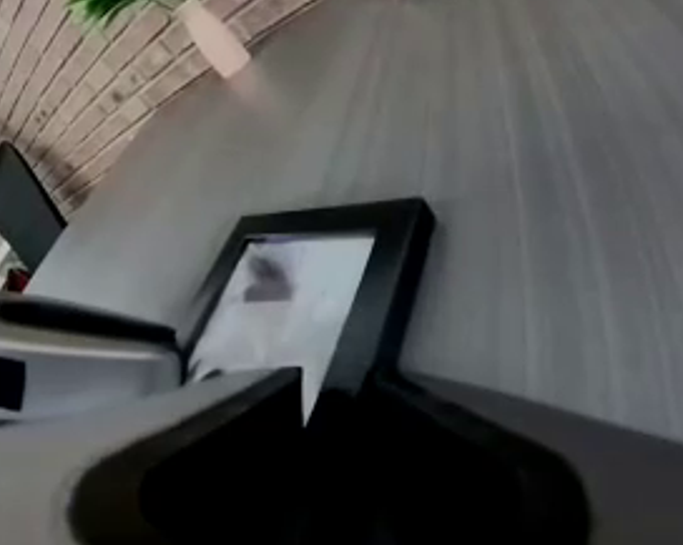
The scene depth at the spot at x=332, y=3 is 45.9 cm.
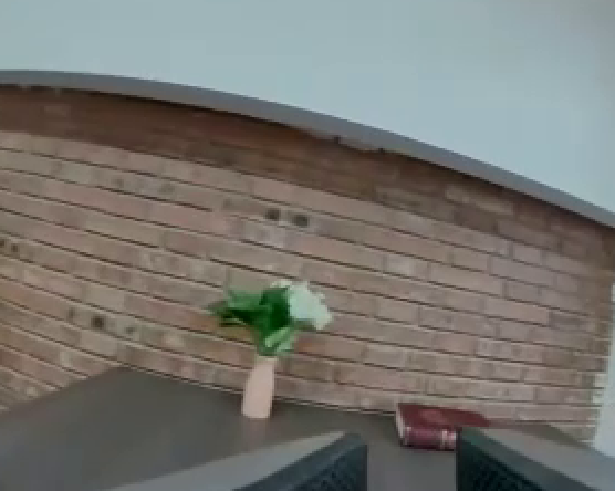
The scene depth at the spot at x=414, y=410 is 69.9 cm.
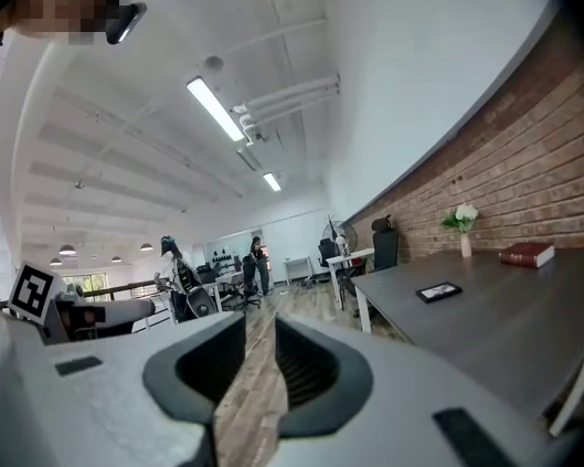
The scene depth at the spot at x=197, y=166 is 341.2 cm.
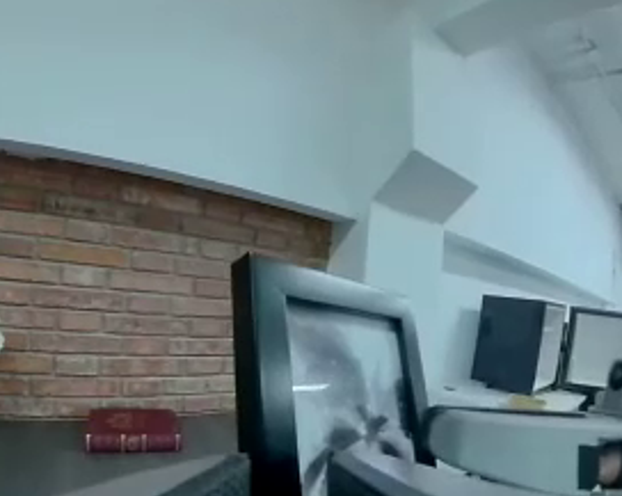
The scene depth at the spot at x=376, y=81 is 117.1 cm.
